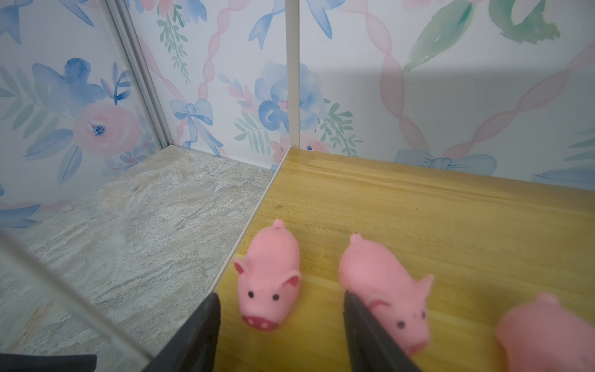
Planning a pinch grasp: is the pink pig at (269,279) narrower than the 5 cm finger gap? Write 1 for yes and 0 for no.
1

